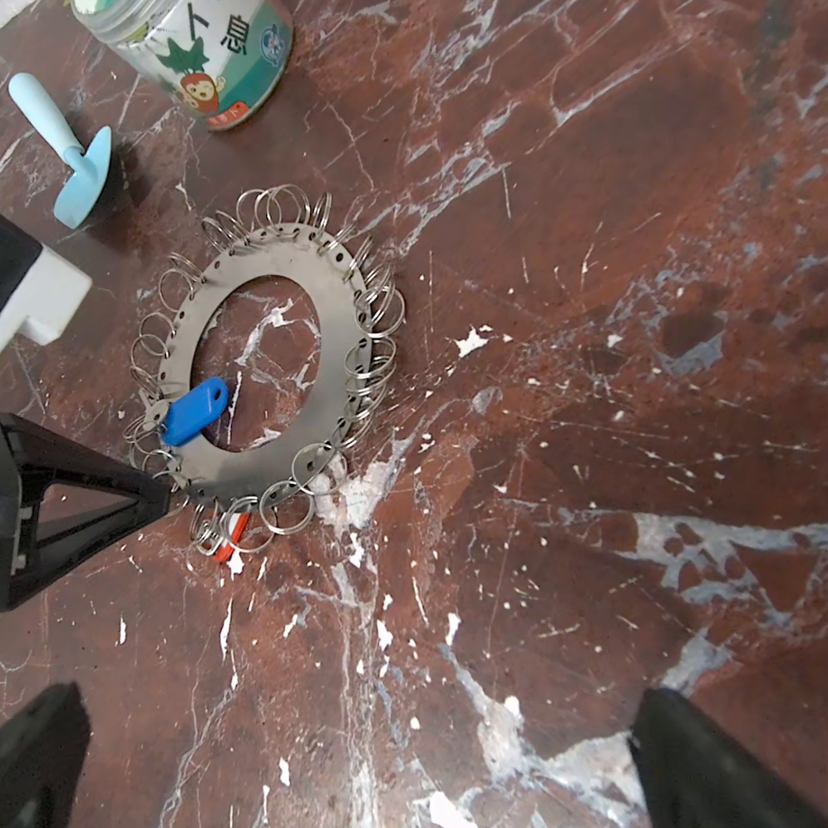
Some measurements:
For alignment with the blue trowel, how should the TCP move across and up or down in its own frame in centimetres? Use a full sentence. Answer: Aiming the tool tip at the blue trowel without moving forward requires 19.2 centimeters to the left and 4.3 centimeters up.
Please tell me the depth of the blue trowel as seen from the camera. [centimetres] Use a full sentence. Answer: In this image, the depth of the blue trowel is roughly 41.8 centimeters.
